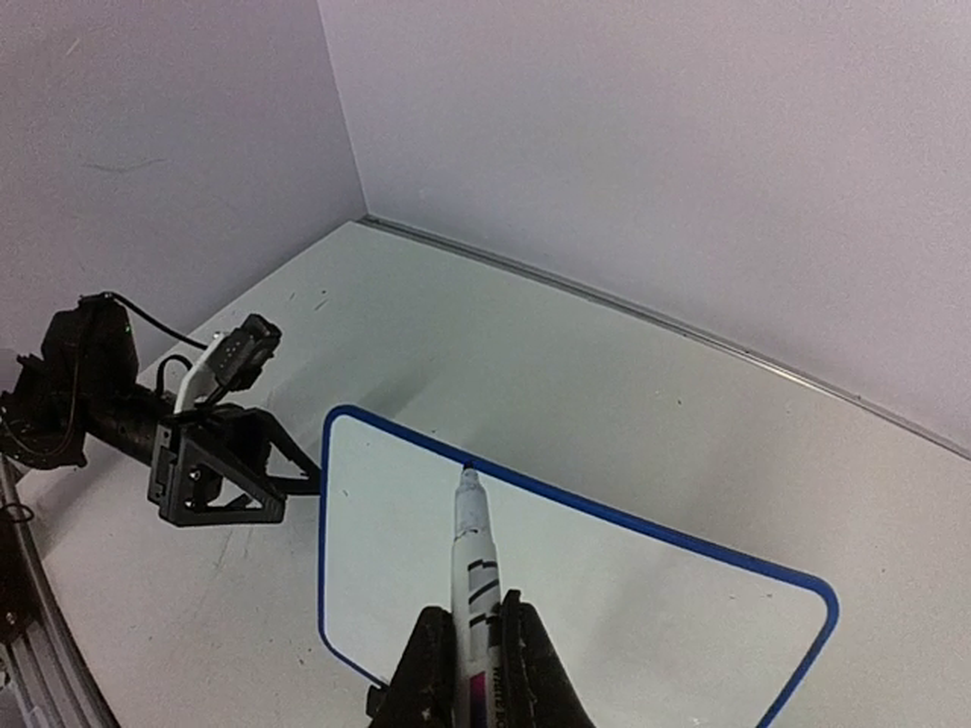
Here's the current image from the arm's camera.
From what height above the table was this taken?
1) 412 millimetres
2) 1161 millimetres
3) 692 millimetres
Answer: 1
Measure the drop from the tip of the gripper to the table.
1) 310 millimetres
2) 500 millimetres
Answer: 1
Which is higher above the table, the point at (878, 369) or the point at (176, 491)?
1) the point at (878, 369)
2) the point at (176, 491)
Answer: 2
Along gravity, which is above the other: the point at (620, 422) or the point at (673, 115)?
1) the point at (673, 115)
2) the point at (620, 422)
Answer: 1
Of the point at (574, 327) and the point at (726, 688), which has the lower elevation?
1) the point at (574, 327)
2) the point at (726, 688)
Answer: 1
